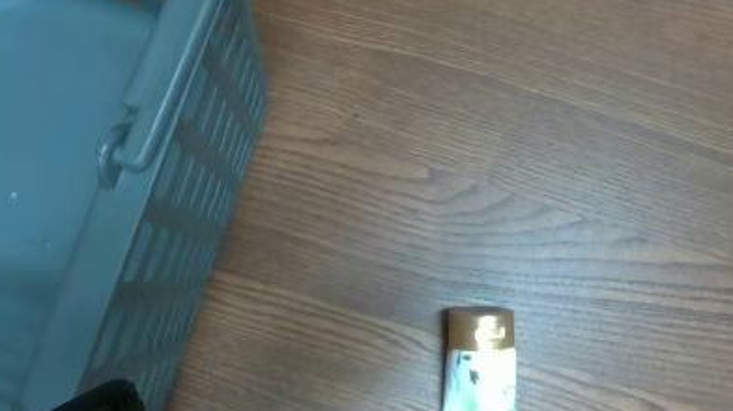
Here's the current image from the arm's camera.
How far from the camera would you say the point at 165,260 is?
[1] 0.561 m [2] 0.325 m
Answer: [2] 0.325 m
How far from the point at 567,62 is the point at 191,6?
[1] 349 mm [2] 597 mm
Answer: [1] 349 mm
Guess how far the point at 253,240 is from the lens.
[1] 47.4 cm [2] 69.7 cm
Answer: [1] 47.4 cm
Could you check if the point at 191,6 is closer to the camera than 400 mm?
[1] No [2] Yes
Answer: [2] Yes
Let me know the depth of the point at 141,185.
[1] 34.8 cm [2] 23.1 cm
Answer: [2] 23.1 cm
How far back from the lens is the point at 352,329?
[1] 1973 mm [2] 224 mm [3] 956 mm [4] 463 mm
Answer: [4] 463 mm
